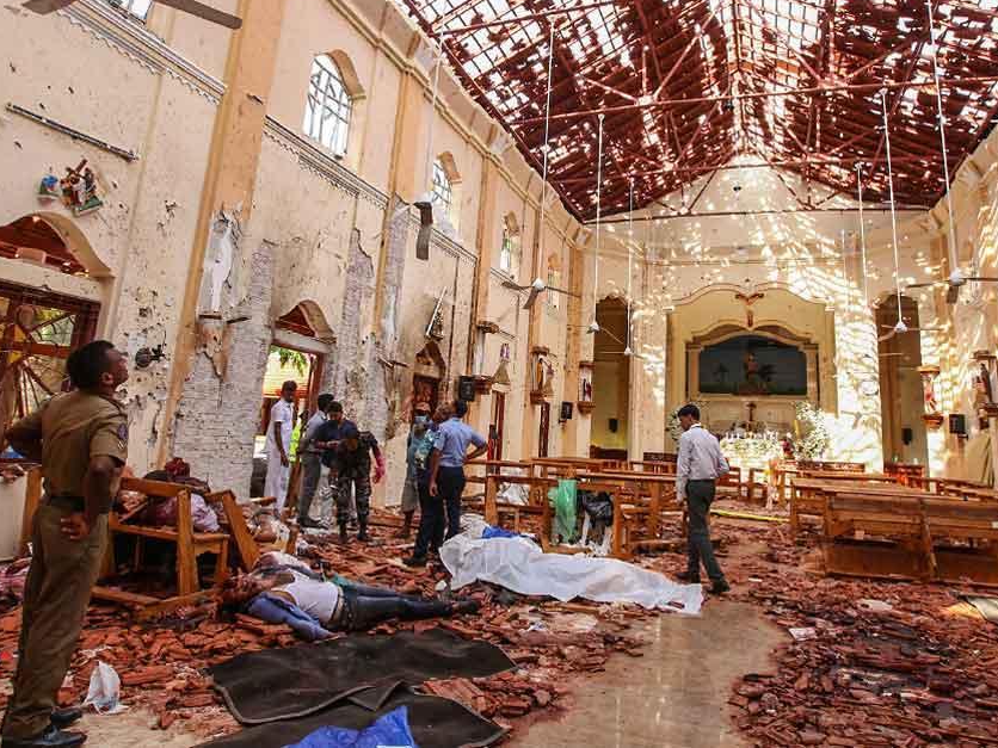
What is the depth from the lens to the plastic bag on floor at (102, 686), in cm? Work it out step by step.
Edge pixels: (101, 660), (101, 713)
True size across the line of sight: about 24.8 cm
Size in pixels = 713 - 660 = 53 px
Focal length: about 630 px
Depth = focal length * true size / size in pixels = 630 * 24.8 / 53 = 294.8 cm
